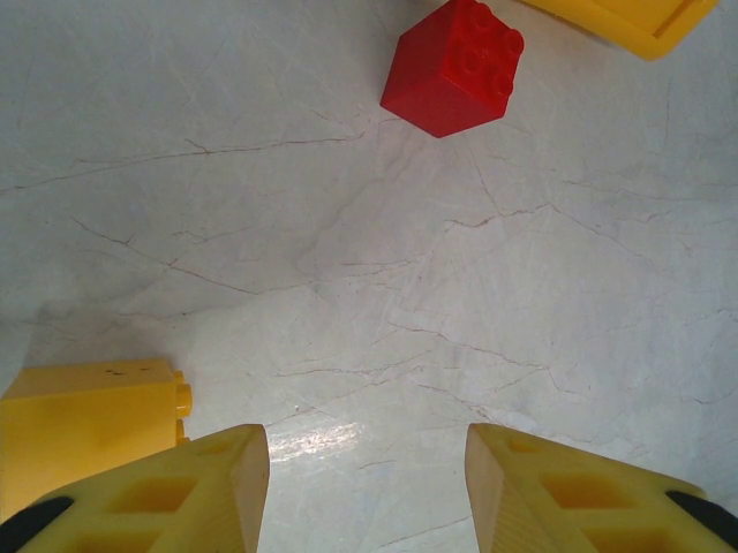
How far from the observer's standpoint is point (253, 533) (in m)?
0.08

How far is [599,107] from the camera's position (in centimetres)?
24.8

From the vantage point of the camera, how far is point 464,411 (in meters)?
0.21

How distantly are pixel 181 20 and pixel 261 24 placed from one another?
27 mm

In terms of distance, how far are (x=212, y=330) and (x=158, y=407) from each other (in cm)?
4.0

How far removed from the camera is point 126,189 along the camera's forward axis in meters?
0.14

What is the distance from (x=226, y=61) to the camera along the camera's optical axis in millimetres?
152

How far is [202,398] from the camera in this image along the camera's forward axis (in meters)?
0.15

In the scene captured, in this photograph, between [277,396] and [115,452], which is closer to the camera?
[115,452]

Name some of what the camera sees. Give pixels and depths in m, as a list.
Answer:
- yellow lego [87,421]: 0.111 m
- red lego [452,69]: 0.151 m

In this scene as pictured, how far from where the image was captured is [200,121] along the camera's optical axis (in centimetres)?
14.9

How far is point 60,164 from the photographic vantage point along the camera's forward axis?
0.13 meters

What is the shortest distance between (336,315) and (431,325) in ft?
0.16

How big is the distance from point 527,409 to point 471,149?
0.443ft

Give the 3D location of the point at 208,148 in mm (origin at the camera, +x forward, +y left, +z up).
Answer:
(151, 52, 44)

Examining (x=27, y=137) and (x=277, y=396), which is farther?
(x=277, y=396)

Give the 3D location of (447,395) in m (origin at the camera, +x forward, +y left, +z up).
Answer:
(0.208, -0.039, -0.054)

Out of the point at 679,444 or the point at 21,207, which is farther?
the point at 679,444
